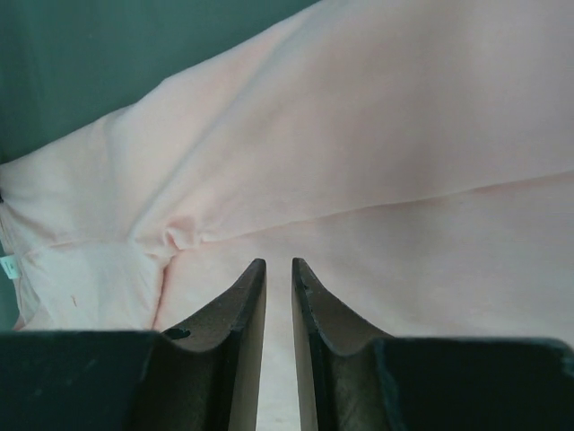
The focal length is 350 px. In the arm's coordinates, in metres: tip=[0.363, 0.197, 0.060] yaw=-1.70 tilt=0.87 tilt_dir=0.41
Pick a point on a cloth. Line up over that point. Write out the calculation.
Cloth: at (383, 141)
Where the gripper would land: (318, 247)
Error right in the picture ≈ 0.032 m
Error up in the picture ≈ 0.053 m
Picture right, in the arm's axes = (cos(yaw), sin(yaw)) = (cos(-1.70), sin(-1.70)) = (-0.129, -0.992)
Picture up, in the arm's axes = (-sin(yaw), cos(yaw)) = (0.992, -0.129)
Move = error right * picture right + error up * picture up = 0.032 * (-0.129, -0.992) + 0.053 * (0.992, -0.129) = (0.048, -0.039) m
New position = tip + move = (0.363, 0.197) + (0.048, -0.039) = (0.411, 0.158) m
Distance to move = sqrt(0.048^2 + (-0.039)^2) = 0.062 m
Lined up before the move (within 0.02 m)? 0.062 >= 0.02, so no
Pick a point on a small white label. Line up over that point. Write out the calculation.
Small white label: at (9, 262)
Where the gripper would land: (318, 247)
Error right in the picture ≈ -0.344 m
Error up in the picture ≈ -0.060 m
Picture right, in the arm's axes = (cos(yaw), sin(yaw)) = (cos(-1.70), sin(-1.70)) = (-0.129, -0.992)
Picture up, in the arm's axes = (-sin(yaw), cos(yaw)) = (0.992, -0.129)
Move = error right * picture right + error up * picture up = -0.344 * (-0.129, -0.992) + (-0.060) * (0.992, -0.129) = (-0.015, 0.349) m
New position = tip + move = (0.363, 0.197) + (-0.015, 0.349) = (0.348, 0.546) m
Distance to move = sqrt((-0.015)^2 + 0.349^2) = 0.349 m
Lined up before the move (within 0.02 m)? 0.349 >= 0.02, so no
